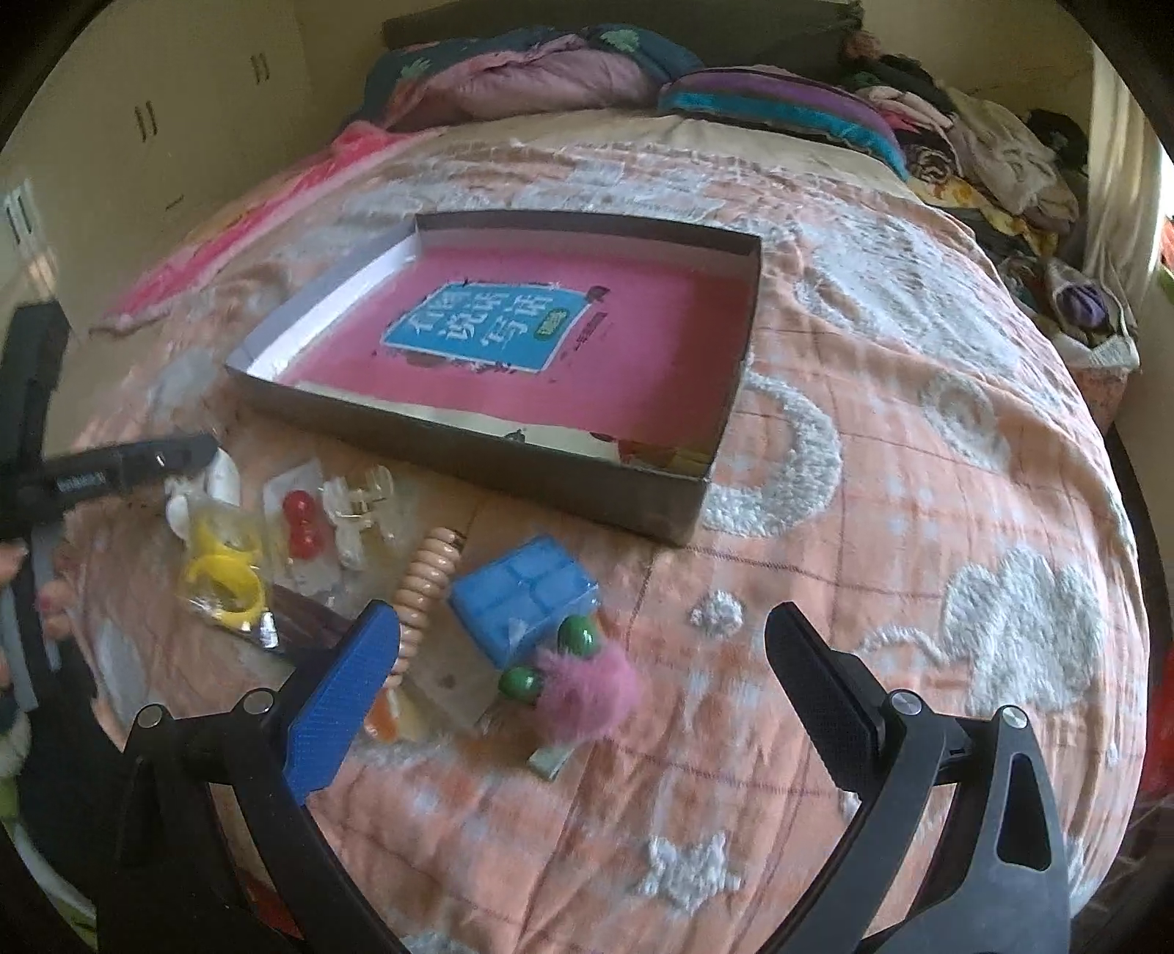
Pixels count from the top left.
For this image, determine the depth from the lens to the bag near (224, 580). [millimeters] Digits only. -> 145
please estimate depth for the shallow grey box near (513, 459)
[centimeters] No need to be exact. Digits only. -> 16
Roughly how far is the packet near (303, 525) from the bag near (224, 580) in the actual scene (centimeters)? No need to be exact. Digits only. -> 5
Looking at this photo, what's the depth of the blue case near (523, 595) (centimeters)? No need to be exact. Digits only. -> 14
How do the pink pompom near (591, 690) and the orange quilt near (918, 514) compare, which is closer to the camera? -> pink pompom
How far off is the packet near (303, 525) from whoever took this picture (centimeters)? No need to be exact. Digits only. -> 17
